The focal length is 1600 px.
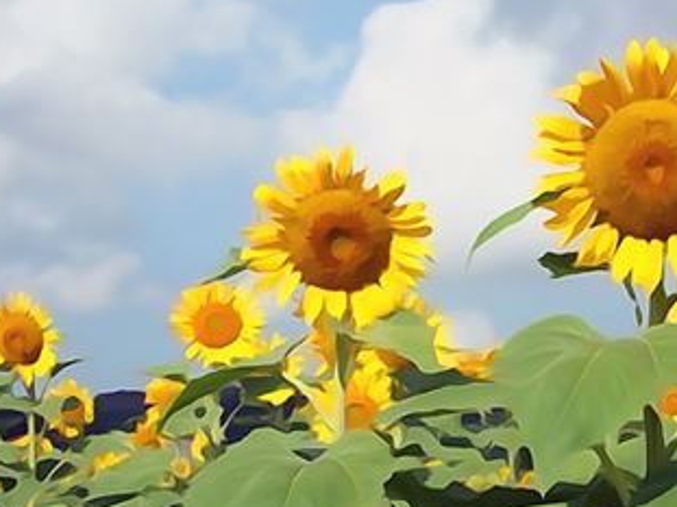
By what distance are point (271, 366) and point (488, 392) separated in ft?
2.11

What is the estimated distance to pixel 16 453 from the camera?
21.3 ft

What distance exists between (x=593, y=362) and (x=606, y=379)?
50 mm

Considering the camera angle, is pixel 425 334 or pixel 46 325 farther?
pixel 46 325

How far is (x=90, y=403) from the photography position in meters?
7.77

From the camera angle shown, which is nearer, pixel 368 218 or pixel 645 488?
pixel 645 488

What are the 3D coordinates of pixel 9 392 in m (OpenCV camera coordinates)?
(-1.37, 0.58, 6.64)

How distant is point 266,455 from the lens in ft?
8.25

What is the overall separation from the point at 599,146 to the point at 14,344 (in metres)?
4.68

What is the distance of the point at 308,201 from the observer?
305 centimetres

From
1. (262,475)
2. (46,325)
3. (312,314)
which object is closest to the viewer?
(262,475)

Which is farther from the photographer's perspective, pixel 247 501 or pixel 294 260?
pixel 294 260

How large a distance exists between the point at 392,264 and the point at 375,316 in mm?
113

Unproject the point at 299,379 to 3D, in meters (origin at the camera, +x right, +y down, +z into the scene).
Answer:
(-0.08, 0.25, 3.15)

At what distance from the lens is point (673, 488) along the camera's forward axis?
2.10 metres

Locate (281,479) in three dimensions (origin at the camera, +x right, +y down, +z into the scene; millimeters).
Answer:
(-84, 336, 2367)

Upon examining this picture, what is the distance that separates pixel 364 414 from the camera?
441 centimetres

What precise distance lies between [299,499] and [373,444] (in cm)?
18

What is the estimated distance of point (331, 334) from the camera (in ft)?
10.2

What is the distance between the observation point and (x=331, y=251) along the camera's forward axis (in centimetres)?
304

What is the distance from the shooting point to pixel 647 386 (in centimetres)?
196

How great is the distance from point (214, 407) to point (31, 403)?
102cm

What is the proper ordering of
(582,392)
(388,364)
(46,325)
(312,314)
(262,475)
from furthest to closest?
(46,325)
(388,364)
(312,314)
(262,475)
(582,392)
